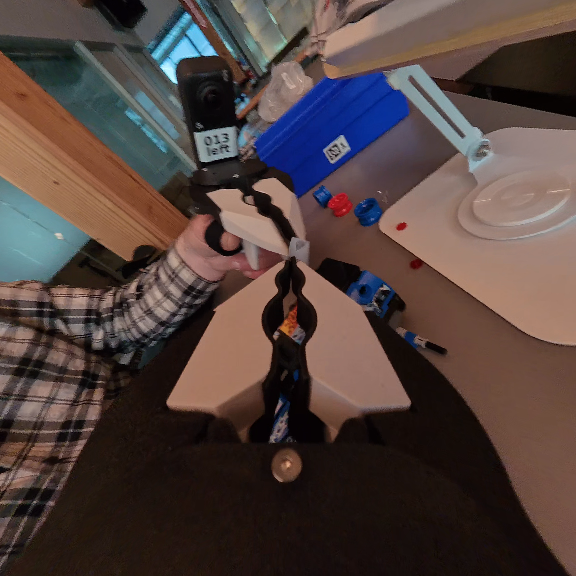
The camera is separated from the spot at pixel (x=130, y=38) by 4.53 metres.
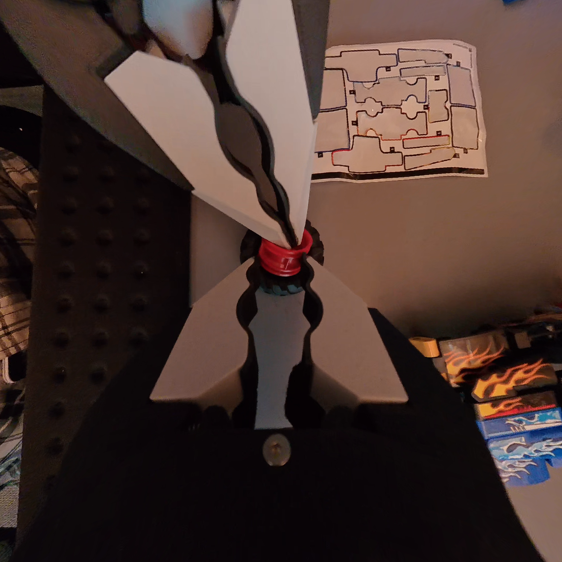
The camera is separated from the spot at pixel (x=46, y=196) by 0.16 metres.
